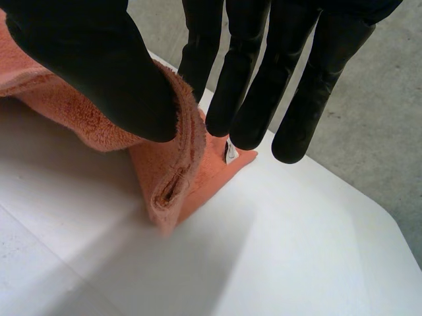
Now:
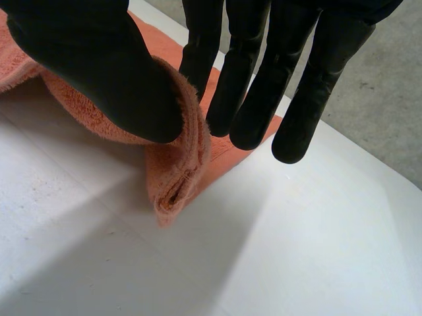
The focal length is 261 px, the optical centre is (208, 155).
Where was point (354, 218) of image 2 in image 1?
[319, 250]
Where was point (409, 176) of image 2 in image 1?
[377, 199]
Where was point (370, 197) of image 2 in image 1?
[336, 226]
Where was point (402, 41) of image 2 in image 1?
[361, 75]
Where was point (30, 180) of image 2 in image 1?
out of view
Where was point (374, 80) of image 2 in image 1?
[340, 110]
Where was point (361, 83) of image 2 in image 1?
[329, 113]
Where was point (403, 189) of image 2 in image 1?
[371, 213]
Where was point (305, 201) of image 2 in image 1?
[270, 236]
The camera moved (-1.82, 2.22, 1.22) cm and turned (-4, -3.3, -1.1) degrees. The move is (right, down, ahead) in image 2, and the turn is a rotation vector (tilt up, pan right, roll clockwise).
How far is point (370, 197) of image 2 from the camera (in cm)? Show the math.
Same point in image 1: (336, 226)
Lens distortion: small
Without the rotation = (336, 226) rotated by (4, 3.3, 1.1) degrees = (352, 211)
Shift in x = 352 − 370 = -18 px
Pixels from centre = 352 − 208 = 144 px
Depth = (focal length × move right − pixels from centre × move ahead) / shift = (261 × (-1.82) − 144 × 1.22) / (-18) = (-475.02 − 175.68) / (-18) = -650.7 / (-18) = 36.2 cm
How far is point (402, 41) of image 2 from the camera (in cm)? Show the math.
Same point in image 1: (361, 75)
Lens distortion: small
Without the rotation = (361, 75) rotated by (4, 3.3, 1.1) degrees = (388, 54)
Shift in x = 388 − 402 = -14 px
Pixels from centre = 388 − 208 = 180 px
Depth = (focal length × move right − pixels from centre × move ahead) / shift = (261 × (-1.82) − 180 × 1.22) / (-14) = (-475.02 − 219.6) / (-14) = -694.62 / (-14) = 49.6 cm
